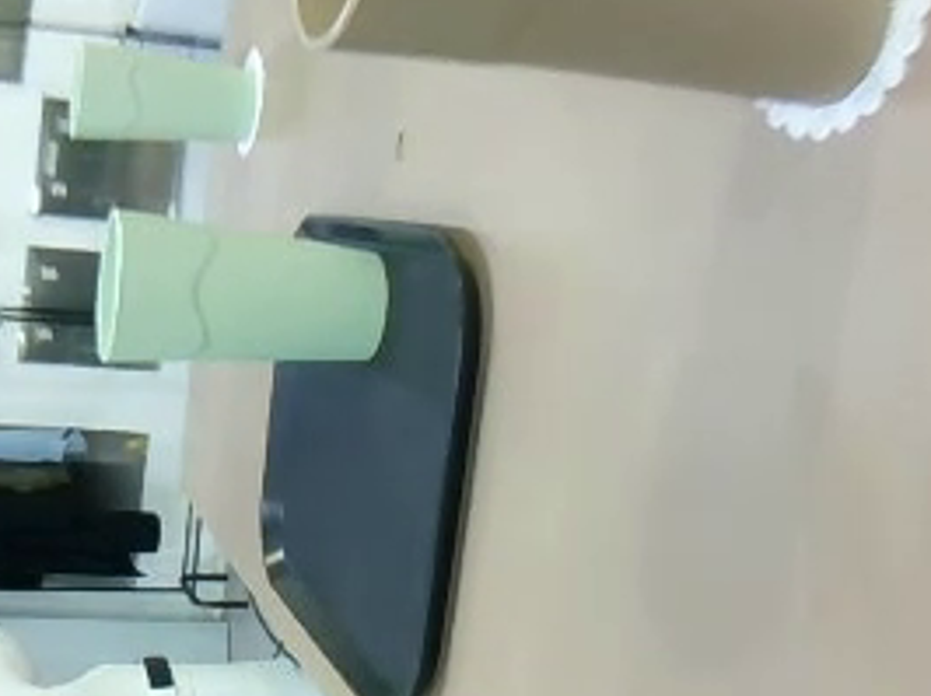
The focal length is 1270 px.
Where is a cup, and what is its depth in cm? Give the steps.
Location: (187, 295)
Edges: (241, 232), (241, 358)
Apparent span = 358 - 232 = 126 px
Real span ≈ 7.1 cm
Depth = focal length · real span / apparent span = 1270 · 7.1 / 126 = 71.6 cm
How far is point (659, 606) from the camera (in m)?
0.443
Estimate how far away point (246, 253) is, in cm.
69.4
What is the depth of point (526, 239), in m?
0.561
